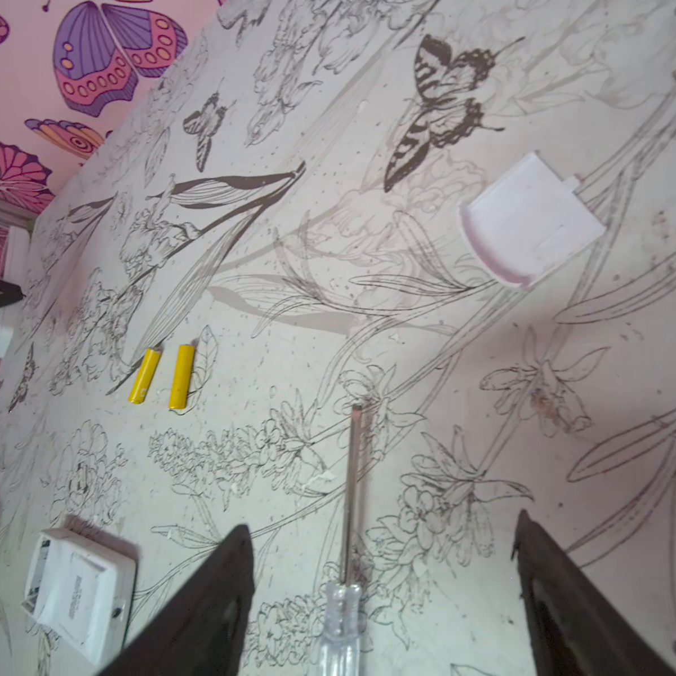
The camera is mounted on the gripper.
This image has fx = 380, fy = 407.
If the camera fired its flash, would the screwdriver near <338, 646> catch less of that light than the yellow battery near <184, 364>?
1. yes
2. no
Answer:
2
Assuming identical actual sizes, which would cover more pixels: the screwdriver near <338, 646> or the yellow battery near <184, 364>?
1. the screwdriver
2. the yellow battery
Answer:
1
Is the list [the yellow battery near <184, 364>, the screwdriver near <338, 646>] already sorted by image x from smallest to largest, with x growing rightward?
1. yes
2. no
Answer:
1
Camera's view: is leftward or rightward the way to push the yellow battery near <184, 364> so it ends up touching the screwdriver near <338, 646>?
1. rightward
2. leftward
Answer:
1
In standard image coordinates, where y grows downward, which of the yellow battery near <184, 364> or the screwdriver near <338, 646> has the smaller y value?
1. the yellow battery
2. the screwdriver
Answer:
1
